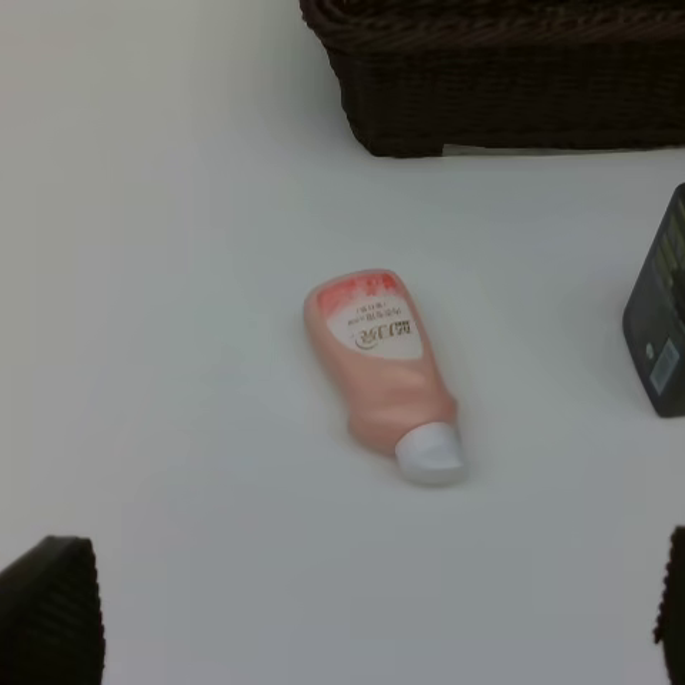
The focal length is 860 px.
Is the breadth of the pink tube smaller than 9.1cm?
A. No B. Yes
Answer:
B.
